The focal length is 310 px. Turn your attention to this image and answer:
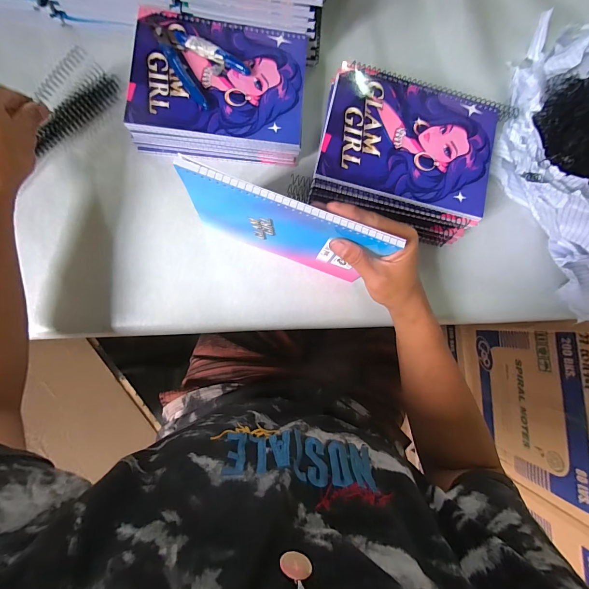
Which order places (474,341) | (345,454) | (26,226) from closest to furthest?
(345,454) < (26,226) < (474,341)

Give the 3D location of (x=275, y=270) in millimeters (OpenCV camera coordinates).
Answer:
(-24, -30, 384)

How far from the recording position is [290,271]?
38.6 cm

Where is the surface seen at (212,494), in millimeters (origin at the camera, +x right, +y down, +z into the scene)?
(-55, 134, 206)

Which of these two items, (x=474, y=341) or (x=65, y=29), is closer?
(x=65, y=29)

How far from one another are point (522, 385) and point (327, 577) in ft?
2.003

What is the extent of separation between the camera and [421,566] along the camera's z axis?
18.3 cm

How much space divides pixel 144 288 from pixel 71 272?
0.086m

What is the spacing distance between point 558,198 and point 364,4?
37.9cm

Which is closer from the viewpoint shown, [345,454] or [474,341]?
[345,454]

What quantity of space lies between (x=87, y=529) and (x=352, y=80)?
17.95 inches

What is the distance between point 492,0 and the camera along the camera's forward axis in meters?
0.467

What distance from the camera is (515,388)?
24.16 inches

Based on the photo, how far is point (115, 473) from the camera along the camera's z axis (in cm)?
23.1

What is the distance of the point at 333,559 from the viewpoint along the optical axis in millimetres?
173

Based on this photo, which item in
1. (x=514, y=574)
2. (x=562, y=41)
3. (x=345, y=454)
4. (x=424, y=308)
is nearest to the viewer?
(x=514, y=574)

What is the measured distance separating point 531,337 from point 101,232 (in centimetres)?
72.4

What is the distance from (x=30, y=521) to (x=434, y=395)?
332 millimetres

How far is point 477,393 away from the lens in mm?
727

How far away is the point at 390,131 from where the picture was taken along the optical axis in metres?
0.353

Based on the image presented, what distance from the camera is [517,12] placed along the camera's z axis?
46.2cm

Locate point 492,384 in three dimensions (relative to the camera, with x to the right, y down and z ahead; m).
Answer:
(0.437, 0.199, 0.680)

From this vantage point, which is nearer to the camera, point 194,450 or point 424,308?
point 194,450
